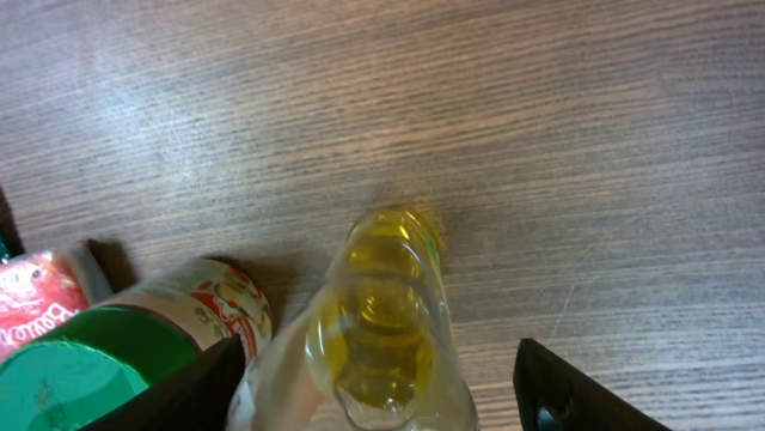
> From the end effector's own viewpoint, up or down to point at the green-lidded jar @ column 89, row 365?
Nudge it down.
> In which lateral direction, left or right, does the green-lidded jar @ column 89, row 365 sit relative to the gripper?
Left, that's it.
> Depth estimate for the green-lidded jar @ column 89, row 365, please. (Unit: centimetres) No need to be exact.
It's about 12 cm away.
